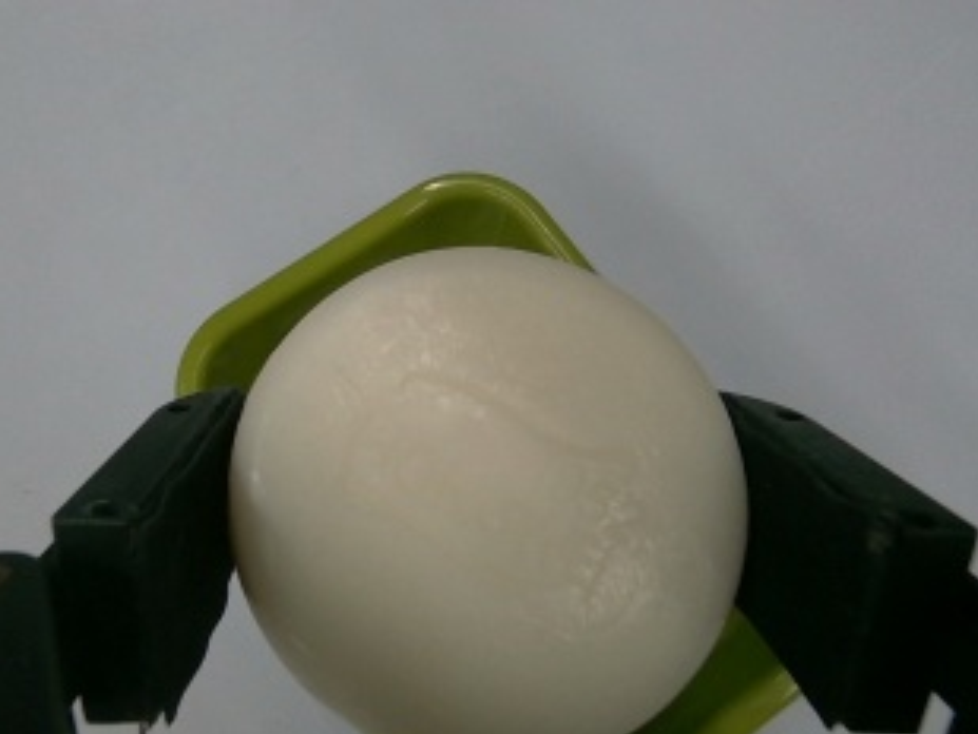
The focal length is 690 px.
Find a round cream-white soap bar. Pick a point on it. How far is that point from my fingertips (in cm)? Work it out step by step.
Where the fingertips would meet: pixel (458, 419), depth ≈ 11.2 cm
Round cream-white soap bar: pixel (492, 479), depth ≈ 7.1 cm
Ahead = object depth − fingertip depth = 7.1 − 11.2 = -4.1 cm
Right of the fingertips ≈ 0.0 cm
Down from the fingertips ≈ 0.4 cm
Total distance = √(ahead² + right² + down²) = √((-4.1)² + 0.0² + 0.4²) = 4.1 cm
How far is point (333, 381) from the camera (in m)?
0.08
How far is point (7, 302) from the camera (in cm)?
19.3
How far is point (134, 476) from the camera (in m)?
0.07
